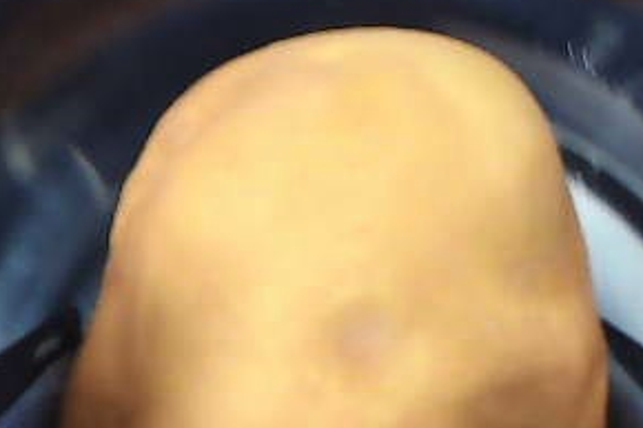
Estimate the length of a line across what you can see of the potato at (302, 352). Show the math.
True size ≈ 5.5 cm
Opposite edges: (80, 352), (606, 352)
Apparent size = 606 - 80 = 526 px
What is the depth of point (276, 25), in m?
0.177
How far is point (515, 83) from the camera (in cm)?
10.6
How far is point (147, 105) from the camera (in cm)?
18.4
